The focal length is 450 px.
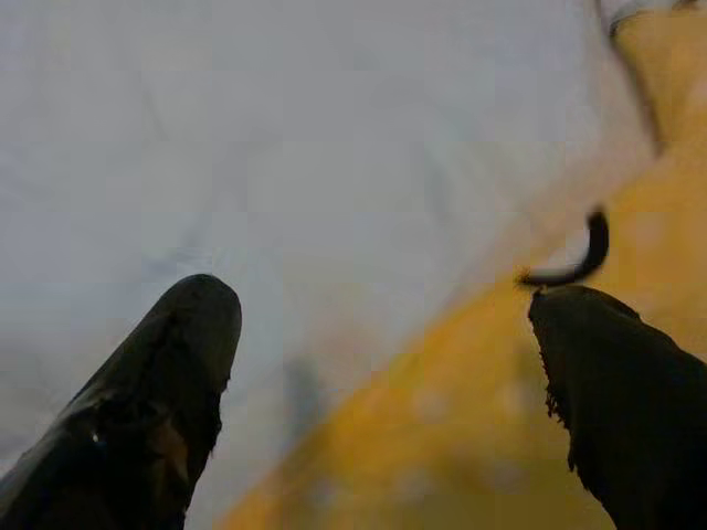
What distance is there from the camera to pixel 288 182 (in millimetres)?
176

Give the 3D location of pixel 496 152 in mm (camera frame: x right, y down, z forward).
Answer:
(58, -45, 183)

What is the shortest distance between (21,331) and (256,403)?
0.09 meters

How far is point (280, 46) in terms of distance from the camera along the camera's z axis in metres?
0.21

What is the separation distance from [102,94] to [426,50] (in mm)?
146

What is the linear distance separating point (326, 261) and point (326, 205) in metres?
0.02

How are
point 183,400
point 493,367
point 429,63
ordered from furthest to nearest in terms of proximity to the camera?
point 429,63, point 493,367, point 183,400

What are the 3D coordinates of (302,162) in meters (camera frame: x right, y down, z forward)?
(-0.021, -0.040, 0.180)

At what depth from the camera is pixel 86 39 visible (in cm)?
20.6

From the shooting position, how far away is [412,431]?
135 mm

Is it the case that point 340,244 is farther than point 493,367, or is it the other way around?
point 340,244

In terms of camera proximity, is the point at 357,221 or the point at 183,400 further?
the point at 357,221

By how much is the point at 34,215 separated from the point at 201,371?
0.14 metres

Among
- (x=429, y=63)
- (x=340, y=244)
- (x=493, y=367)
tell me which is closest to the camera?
(x=493, y=367)

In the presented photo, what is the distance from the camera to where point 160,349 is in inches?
2.78

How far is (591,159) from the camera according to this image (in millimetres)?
179

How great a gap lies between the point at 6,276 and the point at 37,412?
5.0cm

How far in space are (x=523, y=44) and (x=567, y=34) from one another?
23 millimetres

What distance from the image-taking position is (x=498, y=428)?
0.13 m

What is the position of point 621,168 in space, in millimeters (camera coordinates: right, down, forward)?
(104, -37, 174)

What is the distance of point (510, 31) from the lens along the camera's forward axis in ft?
0.70

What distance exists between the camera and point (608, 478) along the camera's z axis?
7.3 centimetres

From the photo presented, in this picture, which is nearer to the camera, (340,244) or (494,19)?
(340,244)
